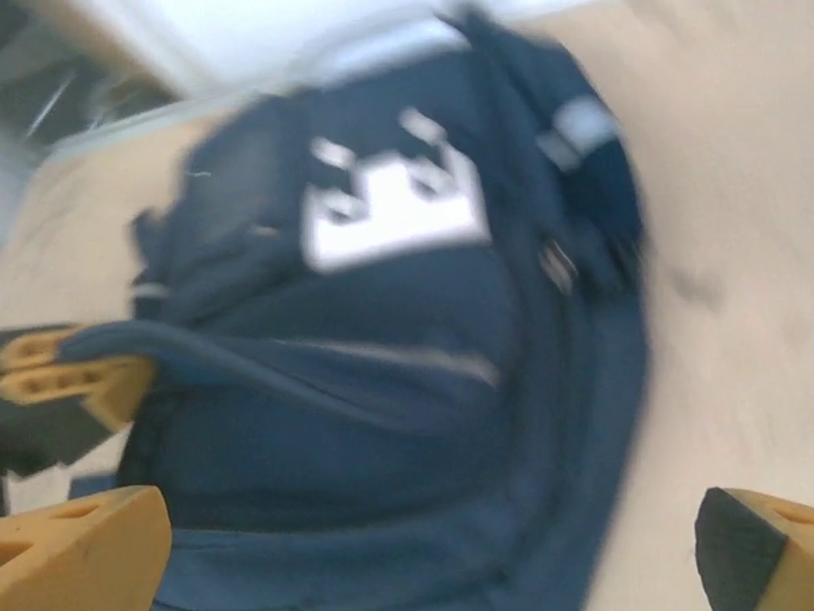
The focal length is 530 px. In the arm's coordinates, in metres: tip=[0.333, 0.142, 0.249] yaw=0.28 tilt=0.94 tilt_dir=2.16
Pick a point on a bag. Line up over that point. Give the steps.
Bag: pixel (388, 321)
Spot straight below the gripper: (593, 541)
Error right in the image ≈ -0.093 m
Error up in the image ≈ 0.115 m
Image right, in the arm's axes = (cos(yaw), sin(yaw)) = (cos(0.28), sin(0.28)) = (0.961, 0.276)
Image up, in the arm's axes = (-sin(yaw), cos(yaw)) = (-0.276, 0.961)
Move = error right × image right + error up × image up = -0.093 × (0.961, 0.276) + 0.115 × (-0.276, 0.961) = (-0.121, 0.085) m
New position = tip + move = (0.333, 0.142) + (-0.121, 0.085) = (0.212, 0.227) m
Distance to move = √((-0.121)² + 0.085²) = 0.148 m
Lined up before the move (within 0.02 m)? 0.148 ≥ 0.02, so no
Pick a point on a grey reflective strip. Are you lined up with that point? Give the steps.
Grey reflective strip: pixel (584, 122)
Spot straight below the gripper: (593, 541)
Error right in the image ≈ 0.026 m
Error up in the image ≈ 0.226 m
Image right, in the arm's axes = (cos(yaw), sin(yaw)) = (cos(0.28), sin(0.28)) = (0.961, 0.276)
Image up, in the arm's axes = (-sin(yaw), cos(yaw)) = (-0.276, 0.961)
Move = error right × image right + error up × image up = 0.026 × (0.961, 0.276) + 0.226 × (-0.276, 0.961) = (-0.037, 0.224) m
New position = tip + move = (0.333, 0.142) + (-0.037, 0.224) = (0.296, 0.366) m
Distance to move = √((-0.037)² + 0.224²) = 0.227 m
Lined up (within 0.02 m)? 0.227 ≥ 0.02, so no
